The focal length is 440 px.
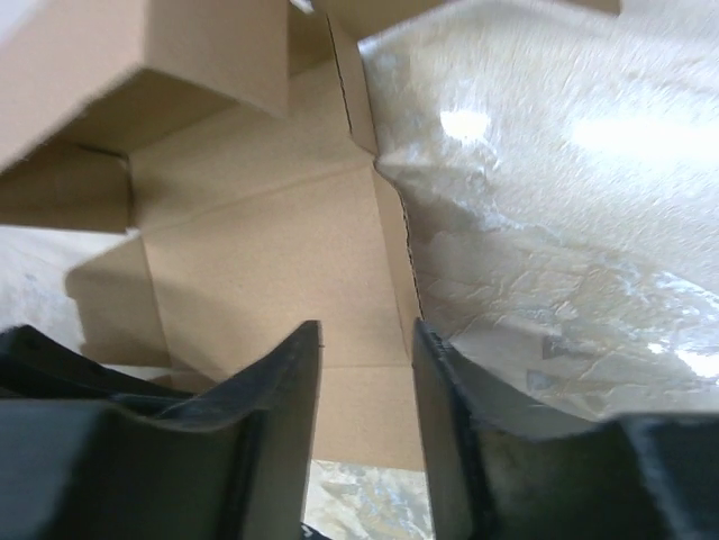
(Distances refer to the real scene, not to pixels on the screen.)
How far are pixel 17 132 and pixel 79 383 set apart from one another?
0.128 m

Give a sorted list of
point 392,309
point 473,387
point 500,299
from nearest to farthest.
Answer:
point 473,387 → point 500,299 → point 392,309

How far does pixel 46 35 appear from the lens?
0.134 meters

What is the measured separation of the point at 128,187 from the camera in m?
0.269

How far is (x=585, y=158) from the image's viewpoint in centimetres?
15.4

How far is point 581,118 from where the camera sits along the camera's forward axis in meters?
0.153

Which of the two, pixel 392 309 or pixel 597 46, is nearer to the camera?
pixel 597 46

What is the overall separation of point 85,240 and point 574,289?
0.316 metres

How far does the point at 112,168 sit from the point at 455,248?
208 mm

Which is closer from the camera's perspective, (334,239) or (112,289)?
(334,239)

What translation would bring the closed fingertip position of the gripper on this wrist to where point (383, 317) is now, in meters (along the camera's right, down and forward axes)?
(0.008, 0.001, 0.053)

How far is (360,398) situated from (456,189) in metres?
0.109

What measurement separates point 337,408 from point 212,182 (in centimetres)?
13.9

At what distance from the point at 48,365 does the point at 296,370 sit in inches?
7.04

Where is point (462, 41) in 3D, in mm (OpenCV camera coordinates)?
(36, -91, 169)

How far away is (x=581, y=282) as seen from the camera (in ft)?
0.527

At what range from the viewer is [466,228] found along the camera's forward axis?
178 millimetres

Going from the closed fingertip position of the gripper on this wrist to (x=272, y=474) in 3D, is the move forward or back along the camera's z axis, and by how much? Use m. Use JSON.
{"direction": "back", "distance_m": 0.072}

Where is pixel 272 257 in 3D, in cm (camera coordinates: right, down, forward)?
(-5.0, -1.0, 22.9)

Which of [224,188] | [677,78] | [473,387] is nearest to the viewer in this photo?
[473,387]

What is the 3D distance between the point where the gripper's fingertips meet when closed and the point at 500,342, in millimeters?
62

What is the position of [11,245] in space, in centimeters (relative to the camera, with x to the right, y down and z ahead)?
(-29.9, -2.6, 36.6)

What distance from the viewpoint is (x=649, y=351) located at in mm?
153

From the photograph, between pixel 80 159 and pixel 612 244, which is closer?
pixel 612 244

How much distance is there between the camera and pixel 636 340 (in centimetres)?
15.4

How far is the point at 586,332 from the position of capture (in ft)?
0.531

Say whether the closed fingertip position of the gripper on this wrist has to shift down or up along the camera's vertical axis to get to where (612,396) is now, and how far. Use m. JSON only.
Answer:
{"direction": "down", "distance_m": 0.026}
